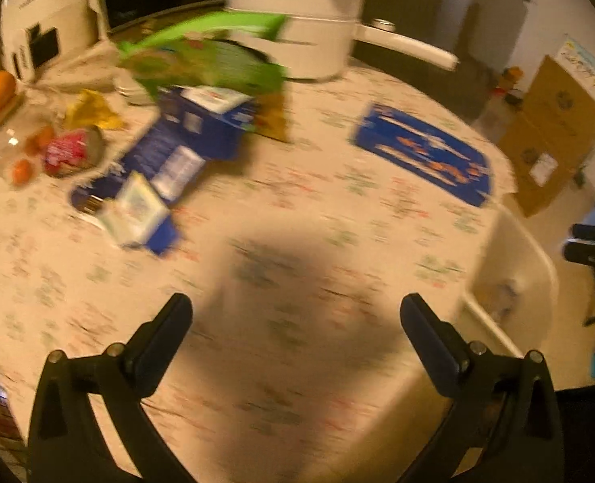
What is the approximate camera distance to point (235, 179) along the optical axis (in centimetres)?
22.5

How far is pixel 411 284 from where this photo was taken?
0.19 meters

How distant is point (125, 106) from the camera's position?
28.0cm

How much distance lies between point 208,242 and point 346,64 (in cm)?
38.8

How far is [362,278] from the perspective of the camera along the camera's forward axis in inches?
7.38

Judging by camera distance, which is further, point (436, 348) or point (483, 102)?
point (483, 102)

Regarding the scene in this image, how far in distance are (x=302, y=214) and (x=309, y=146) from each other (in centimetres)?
9.2

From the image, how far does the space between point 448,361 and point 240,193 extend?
0.20 meters

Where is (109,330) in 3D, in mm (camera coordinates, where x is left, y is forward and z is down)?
(147, 143, 73)

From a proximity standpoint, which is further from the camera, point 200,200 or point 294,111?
point 294,111

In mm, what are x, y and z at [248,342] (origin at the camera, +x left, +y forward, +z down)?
(34, 158, 69)

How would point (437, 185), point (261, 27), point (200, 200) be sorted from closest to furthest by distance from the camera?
point (261, 27) < point (200, 200) < point (437, 185)

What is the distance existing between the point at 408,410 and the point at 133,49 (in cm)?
37.4

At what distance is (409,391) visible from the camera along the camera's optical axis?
0.15 meters

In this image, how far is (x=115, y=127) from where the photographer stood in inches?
9.66

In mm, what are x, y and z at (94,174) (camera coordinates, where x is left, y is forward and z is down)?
(243, 213, -76)

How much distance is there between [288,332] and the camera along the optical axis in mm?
164

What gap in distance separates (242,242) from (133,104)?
317 mm

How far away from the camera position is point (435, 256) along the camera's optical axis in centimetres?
20.1

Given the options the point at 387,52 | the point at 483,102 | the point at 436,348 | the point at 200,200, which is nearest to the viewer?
the point at 436,348

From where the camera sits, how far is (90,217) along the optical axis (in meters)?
0.18

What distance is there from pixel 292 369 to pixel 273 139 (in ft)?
0.74

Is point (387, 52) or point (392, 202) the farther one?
point (387, 52)
